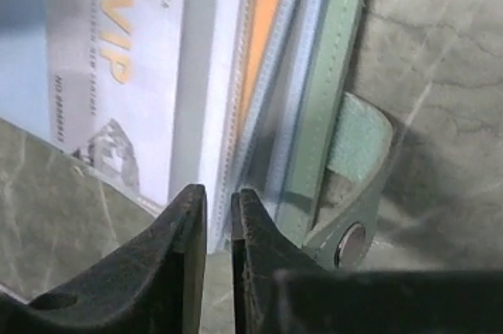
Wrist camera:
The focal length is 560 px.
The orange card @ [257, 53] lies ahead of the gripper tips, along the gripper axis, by 20 mm.
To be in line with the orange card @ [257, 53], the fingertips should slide 7 mm to the right.
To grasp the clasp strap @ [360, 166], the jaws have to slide right.
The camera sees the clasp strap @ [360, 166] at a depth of 142 mm.
